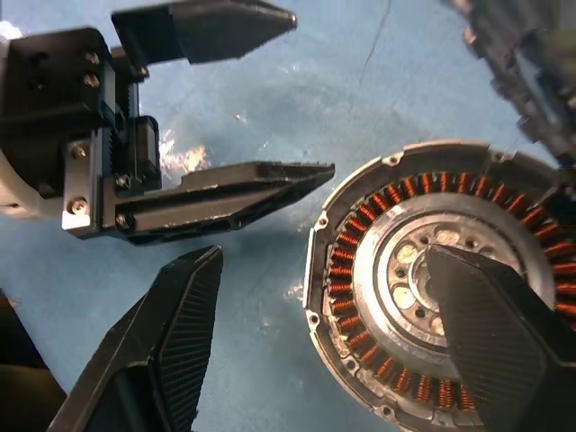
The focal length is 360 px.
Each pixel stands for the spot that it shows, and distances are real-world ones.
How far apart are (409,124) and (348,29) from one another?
7.0cm

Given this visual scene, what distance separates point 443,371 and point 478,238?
45 mm

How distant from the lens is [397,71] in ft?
0.60

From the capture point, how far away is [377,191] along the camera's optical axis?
13.4 cm

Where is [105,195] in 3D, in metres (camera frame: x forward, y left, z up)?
(0.114, 0.058, 0.006)

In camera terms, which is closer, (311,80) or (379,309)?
(379,309)

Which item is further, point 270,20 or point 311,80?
point 311,80

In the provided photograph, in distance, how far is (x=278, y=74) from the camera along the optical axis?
0.20m

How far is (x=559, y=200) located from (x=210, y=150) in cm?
15.8

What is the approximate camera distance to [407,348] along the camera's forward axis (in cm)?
11.5

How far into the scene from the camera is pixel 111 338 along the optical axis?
6.2cm

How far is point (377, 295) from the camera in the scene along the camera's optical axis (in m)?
0.12

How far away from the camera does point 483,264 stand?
0.08 meters

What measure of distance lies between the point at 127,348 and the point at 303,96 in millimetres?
164

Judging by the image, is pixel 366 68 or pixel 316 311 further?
pixel 366 68

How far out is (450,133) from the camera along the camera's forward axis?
0.17 metres

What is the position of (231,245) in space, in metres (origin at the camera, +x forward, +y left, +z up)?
(0.175, 0.026, -0.015)

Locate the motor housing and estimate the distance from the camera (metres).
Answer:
[423,306], 0.117 metres
